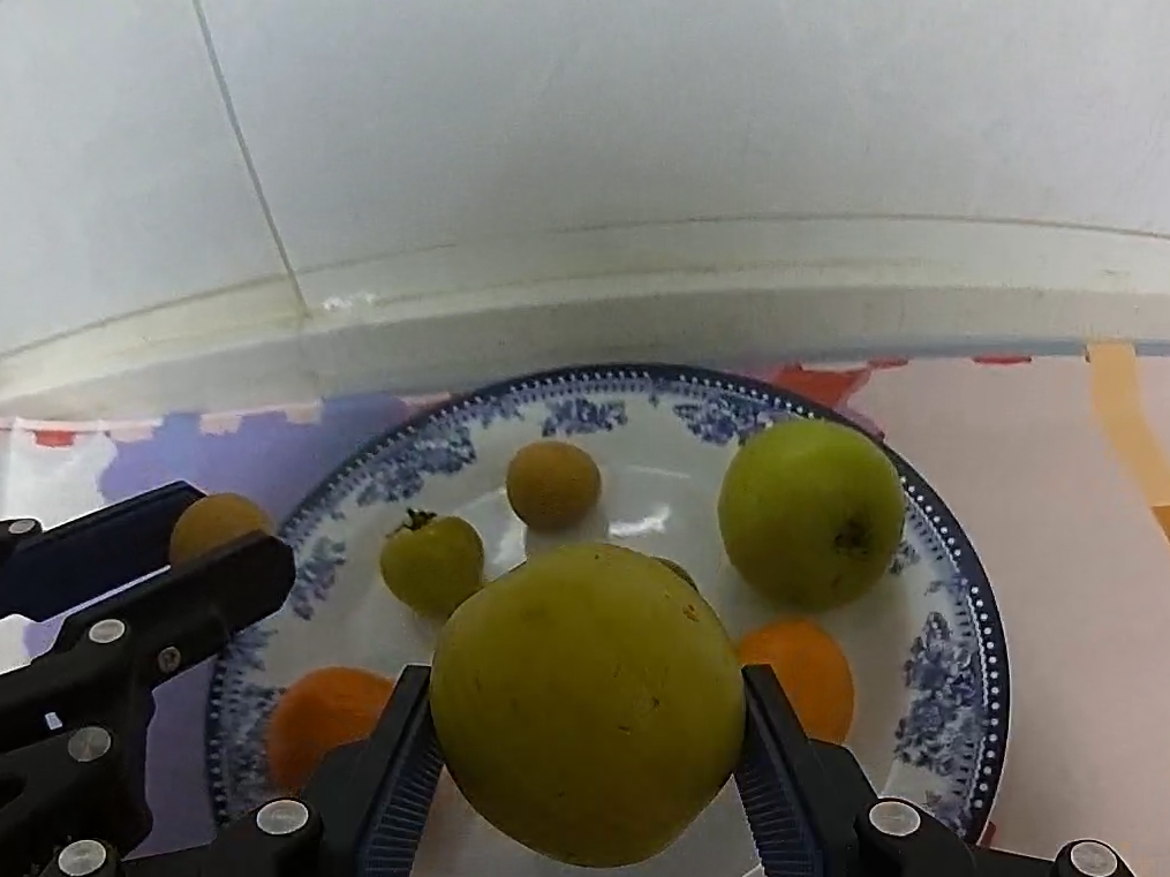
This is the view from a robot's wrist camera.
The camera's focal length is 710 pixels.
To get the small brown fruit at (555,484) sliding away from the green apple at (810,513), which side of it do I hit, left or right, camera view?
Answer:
right
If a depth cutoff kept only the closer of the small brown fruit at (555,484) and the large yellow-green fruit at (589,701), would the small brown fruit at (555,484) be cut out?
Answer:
yes
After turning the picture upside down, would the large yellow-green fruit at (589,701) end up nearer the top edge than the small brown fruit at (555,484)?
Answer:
yes
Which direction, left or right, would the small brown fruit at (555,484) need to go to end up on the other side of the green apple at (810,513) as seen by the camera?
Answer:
right
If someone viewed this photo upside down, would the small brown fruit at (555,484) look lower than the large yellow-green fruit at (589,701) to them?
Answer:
yes
